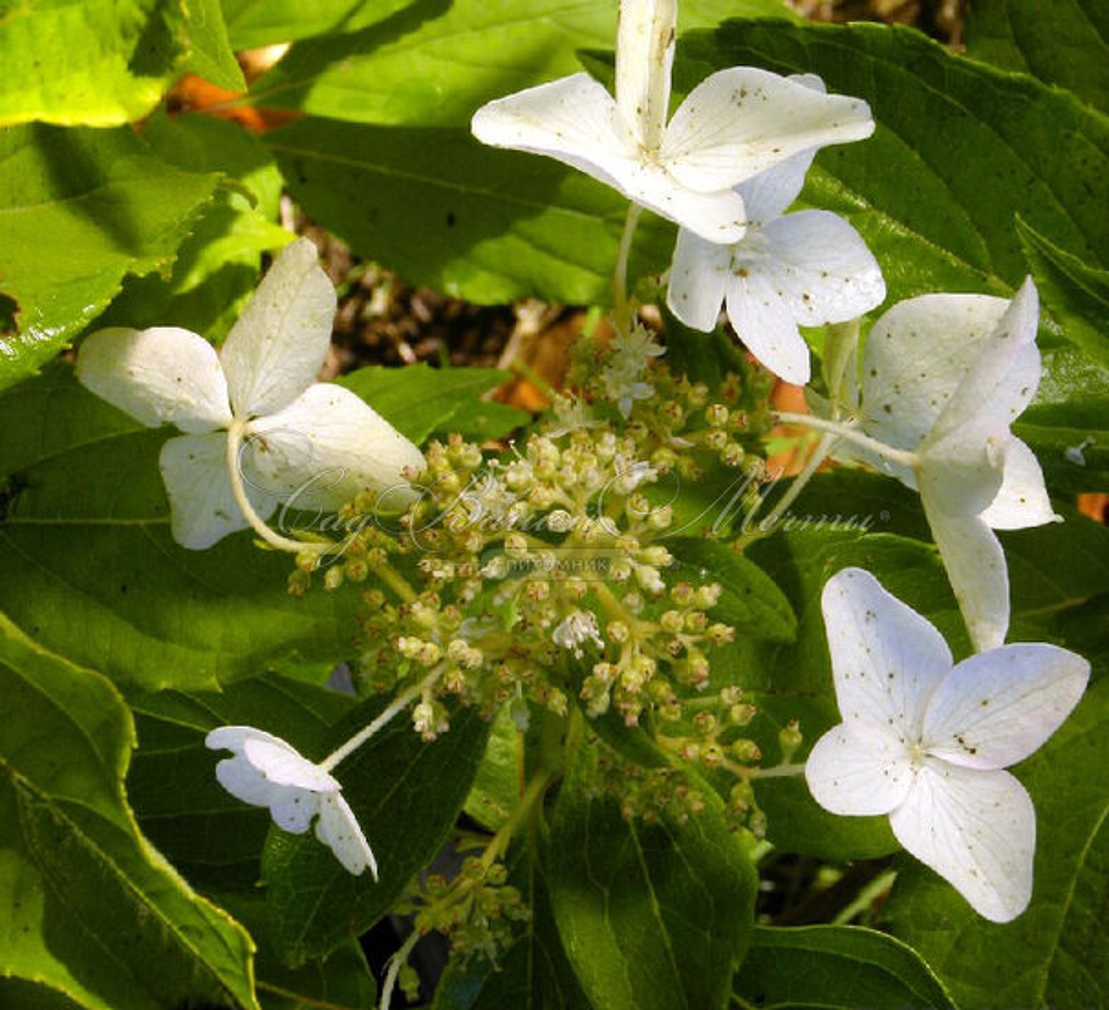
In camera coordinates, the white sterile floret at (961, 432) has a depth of 17.8cm.
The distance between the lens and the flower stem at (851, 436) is 18.7cm.
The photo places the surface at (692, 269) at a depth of 18.9cm.
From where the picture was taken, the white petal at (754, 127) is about 18.7cm away.
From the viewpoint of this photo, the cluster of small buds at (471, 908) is 20.8cm away.
